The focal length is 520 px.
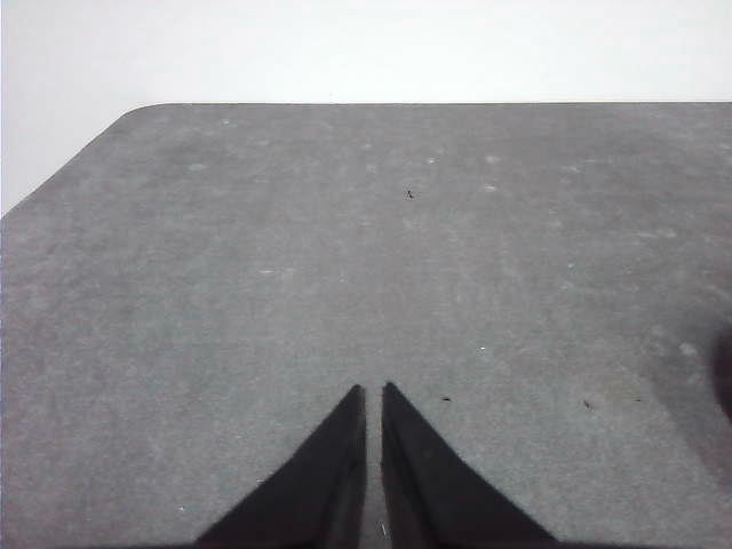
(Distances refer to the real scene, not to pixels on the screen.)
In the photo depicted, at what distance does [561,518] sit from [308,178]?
37.2 cm

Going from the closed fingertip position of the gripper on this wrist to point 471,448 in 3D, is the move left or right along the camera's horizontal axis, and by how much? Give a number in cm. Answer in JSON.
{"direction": "right", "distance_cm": 4.5}

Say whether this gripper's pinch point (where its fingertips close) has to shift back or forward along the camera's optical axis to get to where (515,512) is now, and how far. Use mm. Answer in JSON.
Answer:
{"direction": "back", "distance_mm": 51}

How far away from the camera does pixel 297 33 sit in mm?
652

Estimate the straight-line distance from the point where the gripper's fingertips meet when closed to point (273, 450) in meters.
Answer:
0.14

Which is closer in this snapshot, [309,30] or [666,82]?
[309,30]

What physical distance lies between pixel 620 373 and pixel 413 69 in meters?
0.52

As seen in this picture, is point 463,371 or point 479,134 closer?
point 463,371

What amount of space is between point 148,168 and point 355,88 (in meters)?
0.30

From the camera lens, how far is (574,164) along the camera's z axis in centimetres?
53.7

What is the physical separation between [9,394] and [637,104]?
755 mm

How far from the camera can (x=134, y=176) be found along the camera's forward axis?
50.1 cm

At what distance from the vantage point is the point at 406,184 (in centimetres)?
49.4

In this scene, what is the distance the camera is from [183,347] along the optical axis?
0.30m

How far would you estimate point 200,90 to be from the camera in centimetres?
68.4

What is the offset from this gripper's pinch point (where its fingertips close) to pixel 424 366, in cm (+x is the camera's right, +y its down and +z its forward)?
(2.7, 2.2, 16.9)

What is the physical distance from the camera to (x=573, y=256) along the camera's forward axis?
389mm

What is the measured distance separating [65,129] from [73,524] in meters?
0.64

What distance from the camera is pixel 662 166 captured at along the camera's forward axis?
1.749ft

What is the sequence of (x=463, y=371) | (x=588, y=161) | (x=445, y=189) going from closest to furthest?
(x=463, y=371)
(x=445, y=189)
(x=588, y=161)

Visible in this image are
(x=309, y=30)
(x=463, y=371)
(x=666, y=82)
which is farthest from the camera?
(x=666, y=82)

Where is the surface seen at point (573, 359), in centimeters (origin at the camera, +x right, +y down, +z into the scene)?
(11.4, 4.8, 29.8)

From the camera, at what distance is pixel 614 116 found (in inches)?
26.26

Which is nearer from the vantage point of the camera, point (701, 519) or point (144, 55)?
point (701, 519)

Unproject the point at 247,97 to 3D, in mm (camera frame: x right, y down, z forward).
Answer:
(-169, -236, 692)

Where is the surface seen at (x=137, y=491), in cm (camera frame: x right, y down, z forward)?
(-10.4, 9.5, 22.8)

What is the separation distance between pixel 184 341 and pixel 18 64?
0.57 m
